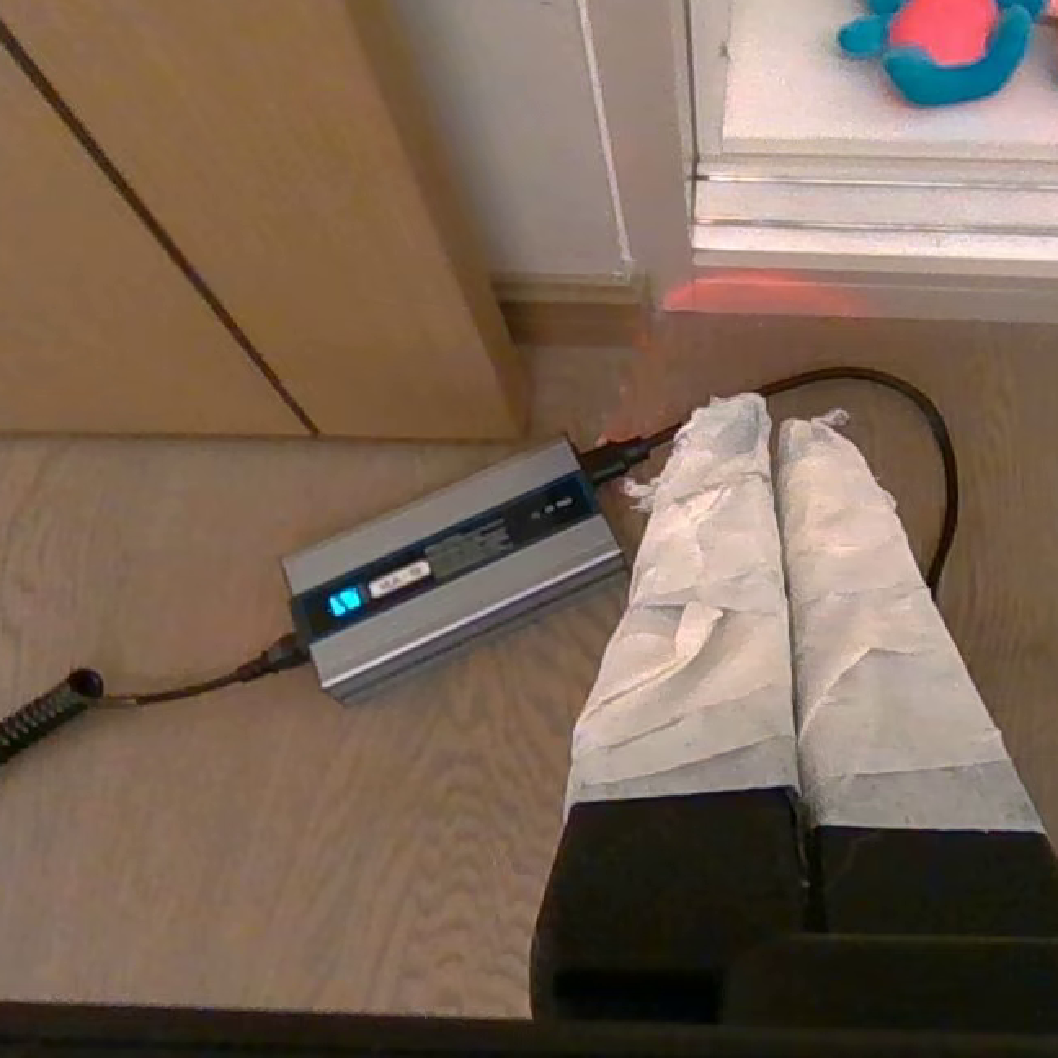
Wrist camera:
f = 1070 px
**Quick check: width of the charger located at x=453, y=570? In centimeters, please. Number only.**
10.9

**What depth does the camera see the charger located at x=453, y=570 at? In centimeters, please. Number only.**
74.9

